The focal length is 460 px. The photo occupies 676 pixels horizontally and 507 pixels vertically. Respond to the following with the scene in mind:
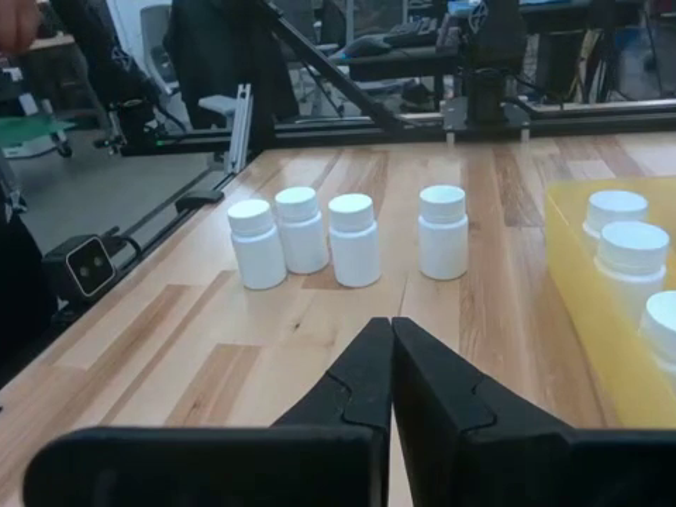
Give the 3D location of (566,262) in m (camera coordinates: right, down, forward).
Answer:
(0.162, 0.006, 0.318)

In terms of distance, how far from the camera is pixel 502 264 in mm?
392

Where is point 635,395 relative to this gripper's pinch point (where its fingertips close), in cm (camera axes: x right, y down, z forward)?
(13.0, 4.9, 10.5)

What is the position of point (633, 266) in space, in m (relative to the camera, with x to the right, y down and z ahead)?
(0.174, 0.008, 0.263)

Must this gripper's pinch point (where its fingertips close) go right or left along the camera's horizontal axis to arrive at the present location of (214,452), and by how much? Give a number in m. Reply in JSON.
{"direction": "left", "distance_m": 0.023}

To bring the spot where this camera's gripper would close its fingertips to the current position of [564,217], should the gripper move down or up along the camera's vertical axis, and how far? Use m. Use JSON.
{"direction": "up", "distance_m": 0.044}

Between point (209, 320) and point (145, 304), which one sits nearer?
point (209, 320)

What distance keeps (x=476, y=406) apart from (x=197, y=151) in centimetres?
81.9

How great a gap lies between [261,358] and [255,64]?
0.526m

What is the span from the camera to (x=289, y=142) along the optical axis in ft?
2.523

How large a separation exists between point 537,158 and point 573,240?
34.2 centimetres

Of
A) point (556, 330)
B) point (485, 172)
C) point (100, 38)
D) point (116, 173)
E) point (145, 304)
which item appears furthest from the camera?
point (116, 173)

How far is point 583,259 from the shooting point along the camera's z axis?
10.95 inches

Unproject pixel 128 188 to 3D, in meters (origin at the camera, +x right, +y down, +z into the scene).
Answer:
(-1.398, -0.438, 3.081)

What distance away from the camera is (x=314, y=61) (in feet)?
2.319

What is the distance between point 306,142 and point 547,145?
372mm

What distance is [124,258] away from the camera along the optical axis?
490mm

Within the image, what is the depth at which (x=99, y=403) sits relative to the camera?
0.305 metres

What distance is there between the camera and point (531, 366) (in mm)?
286

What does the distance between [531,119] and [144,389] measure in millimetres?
634

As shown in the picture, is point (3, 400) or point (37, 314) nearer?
point (3, 400)

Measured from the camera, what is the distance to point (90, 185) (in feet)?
10.618

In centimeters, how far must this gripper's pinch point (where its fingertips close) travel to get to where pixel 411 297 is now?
26.1

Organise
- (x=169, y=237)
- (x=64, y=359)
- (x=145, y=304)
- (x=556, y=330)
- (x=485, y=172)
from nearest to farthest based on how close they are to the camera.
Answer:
(x=556, y=330)
(x=64, y=359)
(x=145, y=304)
(x=169, y=237)
(x=485, y=172)

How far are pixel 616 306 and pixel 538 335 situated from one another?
0.086 m

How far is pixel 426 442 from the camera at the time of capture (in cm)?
7.4

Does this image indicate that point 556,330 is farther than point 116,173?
No
